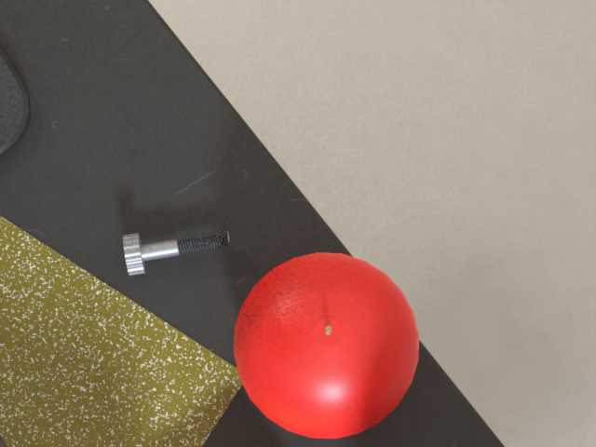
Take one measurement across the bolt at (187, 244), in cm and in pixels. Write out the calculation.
True span ≈ 4.9 cm
Opposite edges: (124, 255), (228, 238)
Apparent span = √((228 - 124)² + (255 - 238)²) = 105 px
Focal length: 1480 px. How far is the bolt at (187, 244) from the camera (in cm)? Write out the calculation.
Distance = focal length × true span / apparent span = 1480 × 4.9 / 105 = 69.1 cm
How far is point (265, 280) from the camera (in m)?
0.644
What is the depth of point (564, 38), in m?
1.626
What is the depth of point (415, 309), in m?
1.558
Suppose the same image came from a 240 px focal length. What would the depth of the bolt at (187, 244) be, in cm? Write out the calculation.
Distance = focal length × true span / apparent span = 240 × 4.9 / 105 = 11.2 cm
